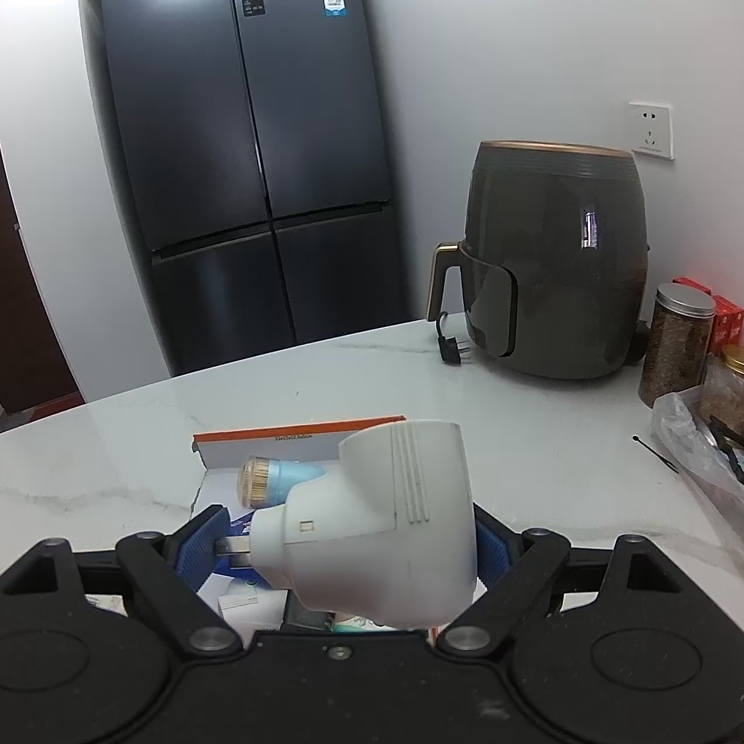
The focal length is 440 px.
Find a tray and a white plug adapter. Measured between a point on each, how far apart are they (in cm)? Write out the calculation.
Tray: at (301, 436), depth ≈ 44.0 cm
White plug adapter: at (378, 523), depth ≈ 9.5 cm
Offset across the image ≈ 4.6 cm
Depth offset = 44.0 - 9.5 = 34.5 cm
Distance = √(offset across the image² + depth offset²) = √(4.6² + 34.5²) = 34.8 cm
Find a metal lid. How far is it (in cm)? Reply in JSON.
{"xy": [687, 298], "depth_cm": 36.9}
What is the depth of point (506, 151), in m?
0.399
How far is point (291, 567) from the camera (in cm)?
10.1
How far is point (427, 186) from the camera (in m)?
1.150
